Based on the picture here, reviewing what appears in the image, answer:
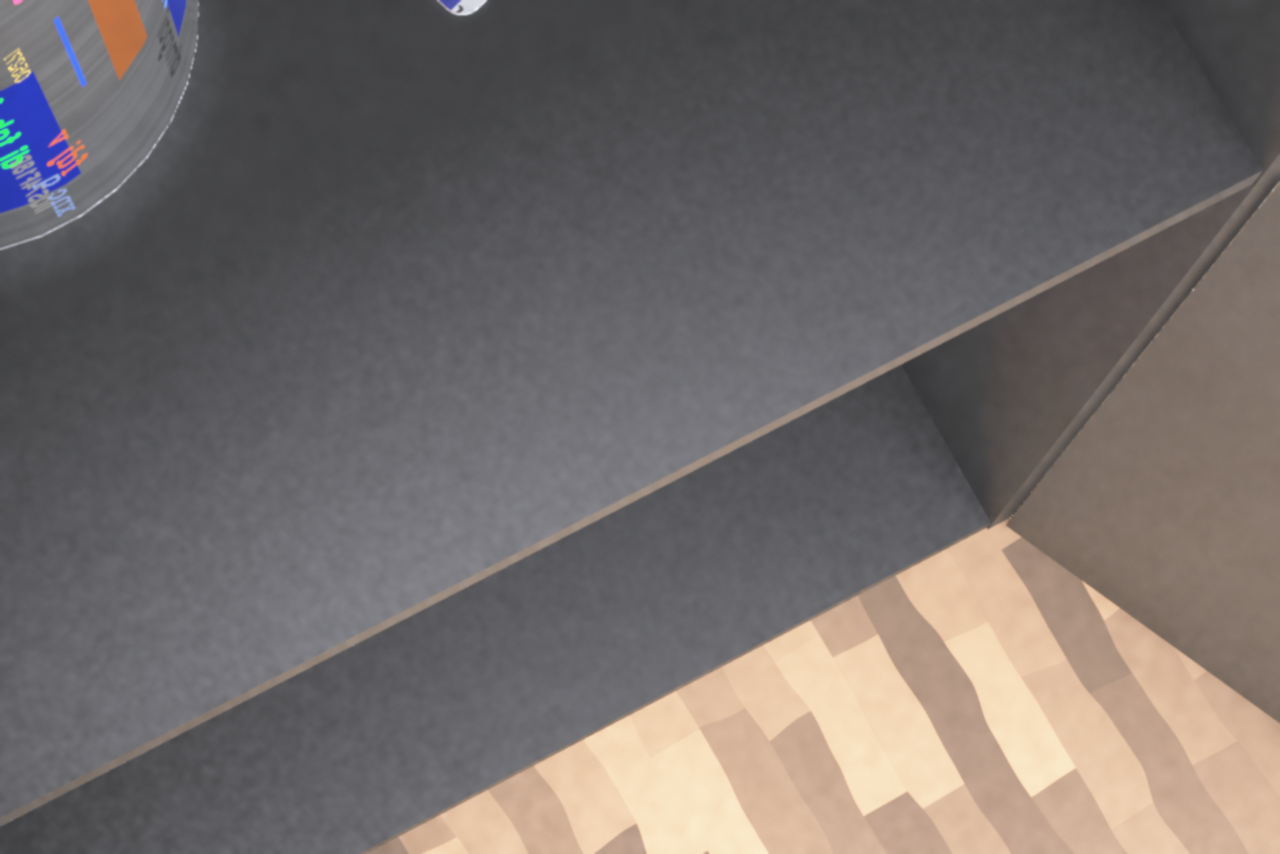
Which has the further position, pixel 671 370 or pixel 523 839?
pixel 523 839

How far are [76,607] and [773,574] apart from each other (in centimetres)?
29.2

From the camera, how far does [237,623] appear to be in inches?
16.03

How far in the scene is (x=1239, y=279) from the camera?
0.475 m

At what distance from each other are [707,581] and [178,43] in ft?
0.965

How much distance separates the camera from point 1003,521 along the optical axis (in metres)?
0.689

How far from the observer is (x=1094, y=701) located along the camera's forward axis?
2.228 feet

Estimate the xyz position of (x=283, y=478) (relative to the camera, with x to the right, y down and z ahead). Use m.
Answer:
(-0.052, 0.007, 0.412)

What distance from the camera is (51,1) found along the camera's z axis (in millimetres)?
351

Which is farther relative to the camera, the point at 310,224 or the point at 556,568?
the point at 556,568

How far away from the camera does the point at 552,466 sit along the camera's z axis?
41.4 centimetres

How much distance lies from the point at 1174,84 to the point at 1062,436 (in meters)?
0.173

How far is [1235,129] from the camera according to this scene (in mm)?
431

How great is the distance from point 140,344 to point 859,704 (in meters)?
0.299

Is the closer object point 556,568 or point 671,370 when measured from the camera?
point 671,370

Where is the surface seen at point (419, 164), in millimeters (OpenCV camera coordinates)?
(-33, -39, 425)

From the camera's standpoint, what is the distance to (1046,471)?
0.639 meters

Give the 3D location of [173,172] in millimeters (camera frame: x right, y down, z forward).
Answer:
(-69, -38, 423)

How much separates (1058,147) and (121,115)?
0.456 feet

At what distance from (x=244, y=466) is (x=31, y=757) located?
0.051 m

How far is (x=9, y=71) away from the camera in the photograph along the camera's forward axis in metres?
0.359
